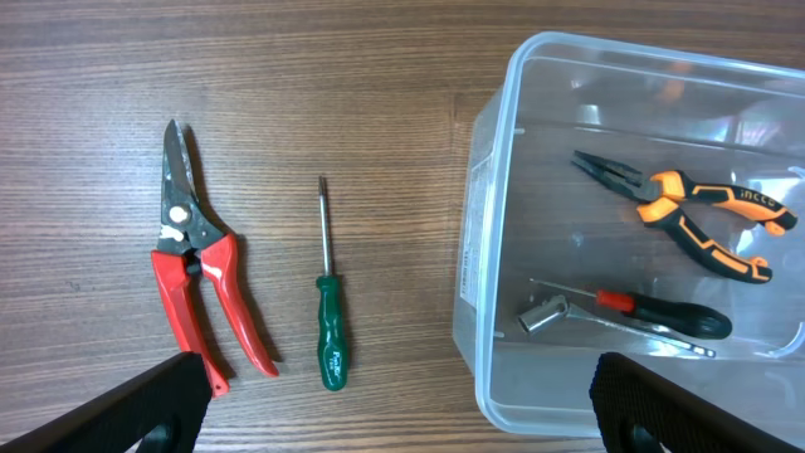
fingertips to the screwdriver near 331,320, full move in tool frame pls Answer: Left: 4.5 centimetres; down: 9.4 centimetres; forward: 13.5 centimetres.
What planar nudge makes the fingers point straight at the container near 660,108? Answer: Right: 15.9 centimetres; up: 2.8 centimetres.
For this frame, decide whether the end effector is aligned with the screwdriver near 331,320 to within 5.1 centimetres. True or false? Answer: False.
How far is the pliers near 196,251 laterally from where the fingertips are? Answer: Left: 12.9 centimetres.
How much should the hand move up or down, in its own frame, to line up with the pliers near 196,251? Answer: Down: 5.3 centimetres.
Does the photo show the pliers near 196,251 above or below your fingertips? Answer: Above.
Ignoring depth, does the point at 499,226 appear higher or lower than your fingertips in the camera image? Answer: Higher.
